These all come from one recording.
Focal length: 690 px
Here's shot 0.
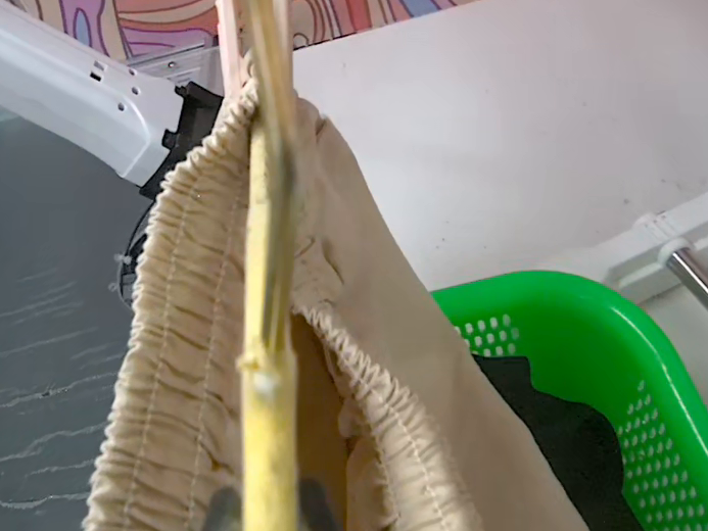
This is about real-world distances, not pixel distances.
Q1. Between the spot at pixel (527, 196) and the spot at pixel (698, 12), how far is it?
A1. Roughly 9.8 in.

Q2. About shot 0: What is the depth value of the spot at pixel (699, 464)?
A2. Roughly 14.3 in.

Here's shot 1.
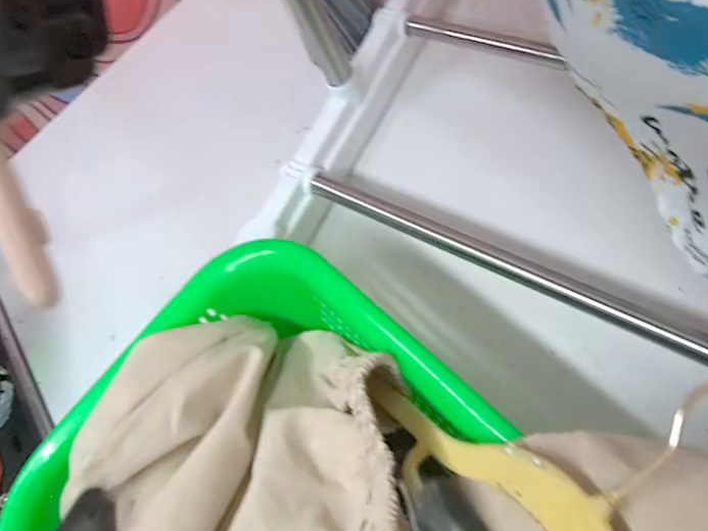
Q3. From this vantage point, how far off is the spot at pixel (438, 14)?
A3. 24.2 in or so.

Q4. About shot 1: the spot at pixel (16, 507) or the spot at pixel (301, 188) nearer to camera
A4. The spot at pixel (16, 507) is in front.

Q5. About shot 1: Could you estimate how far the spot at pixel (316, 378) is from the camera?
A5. Estimated at 16.2 in.

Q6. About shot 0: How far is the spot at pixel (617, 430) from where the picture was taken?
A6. Around 17.0 in.

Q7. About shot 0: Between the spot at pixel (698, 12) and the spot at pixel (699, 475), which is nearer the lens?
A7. It looks like the spot at pixel (699, 475) is nearer.

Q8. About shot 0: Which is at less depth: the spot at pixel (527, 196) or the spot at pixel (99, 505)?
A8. The spot at pixel (99, 505) is closer.

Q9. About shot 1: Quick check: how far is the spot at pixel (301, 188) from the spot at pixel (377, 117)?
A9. About 3.8 in, straight-line.

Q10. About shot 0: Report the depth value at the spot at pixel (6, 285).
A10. I'd say 25.2 in.

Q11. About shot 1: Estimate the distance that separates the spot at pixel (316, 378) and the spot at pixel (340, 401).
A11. approx 1.1 in

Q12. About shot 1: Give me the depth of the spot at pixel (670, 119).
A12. I'd estimate 16.1 in.

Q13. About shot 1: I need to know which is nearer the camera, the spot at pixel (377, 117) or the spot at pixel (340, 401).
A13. I'd say the spot at pixel (340, 401).

